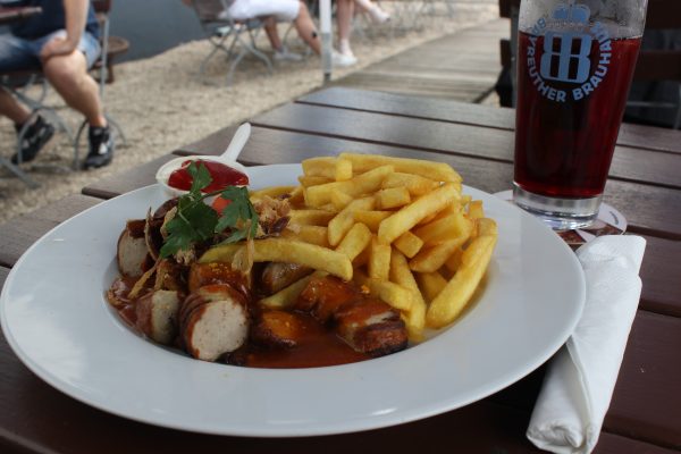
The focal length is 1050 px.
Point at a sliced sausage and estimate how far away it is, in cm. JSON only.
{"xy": [213, 321], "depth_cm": 48.4}
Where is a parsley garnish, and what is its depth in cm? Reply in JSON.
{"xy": [207, 217], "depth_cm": 53.5}
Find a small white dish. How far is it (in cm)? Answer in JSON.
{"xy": [221, 159], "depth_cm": 65.5}
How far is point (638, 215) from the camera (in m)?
0.660
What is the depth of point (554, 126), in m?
0.619
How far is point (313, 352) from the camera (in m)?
0.495
